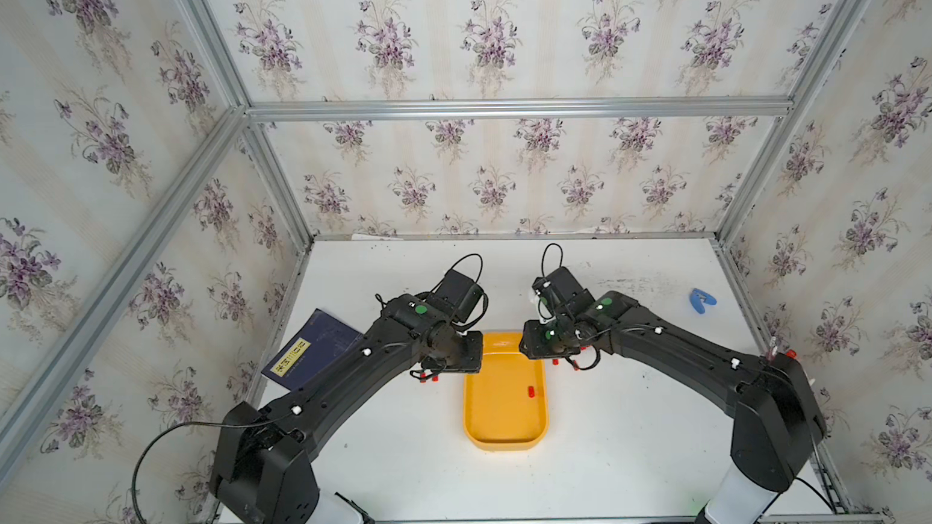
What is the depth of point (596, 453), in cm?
85.7
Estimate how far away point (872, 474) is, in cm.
80.6
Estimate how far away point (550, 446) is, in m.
0.87
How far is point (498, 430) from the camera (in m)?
0.88
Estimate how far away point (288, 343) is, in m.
0.98
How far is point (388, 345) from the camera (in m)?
0.53
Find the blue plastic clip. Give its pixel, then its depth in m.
(699, 298), 1.083 m
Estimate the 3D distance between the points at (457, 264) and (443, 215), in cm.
57.6
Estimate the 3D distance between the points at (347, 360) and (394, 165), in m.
0.71
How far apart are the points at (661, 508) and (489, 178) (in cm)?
82.1
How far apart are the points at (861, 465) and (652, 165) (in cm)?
75.9
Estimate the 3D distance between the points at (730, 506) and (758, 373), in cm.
24.1
